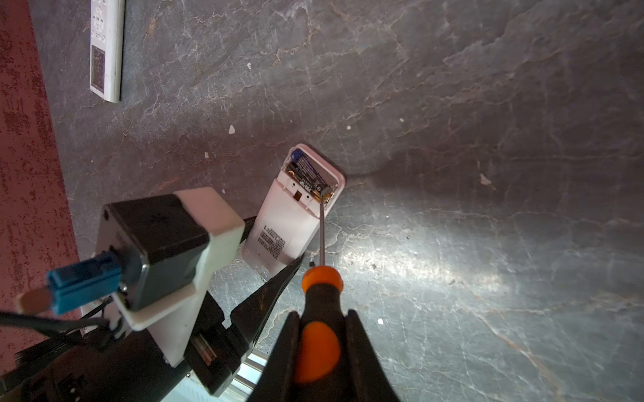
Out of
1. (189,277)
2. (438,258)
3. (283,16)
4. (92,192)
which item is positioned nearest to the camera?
(189,277)

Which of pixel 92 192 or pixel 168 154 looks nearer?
pixel 168 154

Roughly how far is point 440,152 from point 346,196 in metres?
0.07

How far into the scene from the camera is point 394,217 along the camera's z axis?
0.550ft

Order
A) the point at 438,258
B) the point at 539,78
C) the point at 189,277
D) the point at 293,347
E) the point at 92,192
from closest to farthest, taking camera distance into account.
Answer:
the point at 293,347, the point at 189,277, the point at 539,78, the point at 438,258, the point at 92,192

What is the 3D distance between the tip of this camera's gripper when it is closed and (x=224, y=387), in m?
0.09

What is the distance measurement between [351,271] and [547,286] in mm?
122

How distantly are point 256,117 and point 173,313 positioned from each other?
16.1cm

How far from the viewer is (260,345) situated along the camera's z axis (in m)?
0.26

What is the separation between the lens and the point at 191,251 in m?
0.09

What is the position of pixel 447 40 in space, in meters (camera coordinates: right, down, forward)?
(0.079, -0.088, 0.137)

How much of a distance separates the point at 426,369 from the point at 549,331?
0.08 meters

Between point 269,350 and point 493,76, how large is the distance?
0.30 metres

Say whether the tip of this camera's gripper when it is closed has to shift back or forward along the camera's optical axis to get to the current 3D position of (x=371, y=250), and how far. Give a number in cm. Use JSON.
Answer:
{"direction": "forward", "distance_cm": 8.6}

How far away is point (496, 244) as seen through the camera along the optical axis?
0.462 ft

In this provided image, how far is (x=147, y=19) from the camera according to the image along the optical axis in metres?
0.27

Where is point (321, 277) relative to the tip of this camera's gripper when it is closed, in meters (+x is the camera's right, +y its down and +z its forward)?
(0.002, -0.018, 0.002)

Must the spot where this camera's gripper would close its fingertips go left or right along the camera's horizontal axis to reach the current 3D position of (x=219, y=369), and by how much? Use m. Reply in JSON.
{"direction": "left", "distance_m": 0.057}

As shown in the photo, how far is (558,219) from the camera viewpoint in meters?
0.13

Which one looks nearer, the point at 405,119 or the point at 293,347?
the point at 293,347

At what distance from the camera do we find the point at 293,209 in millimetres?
192

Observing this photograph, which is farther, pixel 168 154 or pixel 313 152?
pixel 168 154

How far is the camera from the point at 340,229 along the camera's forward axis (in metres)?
0.19

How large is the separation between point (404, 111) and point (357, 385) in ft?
0.48

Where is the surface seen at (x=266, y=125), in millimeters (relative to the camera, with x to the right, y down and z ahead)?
(-48, -61, 210)

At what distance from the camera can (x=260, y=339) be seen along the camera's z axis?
0.839ft

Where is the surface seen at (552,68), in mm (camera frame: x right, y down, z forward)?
(123, -62, 118)
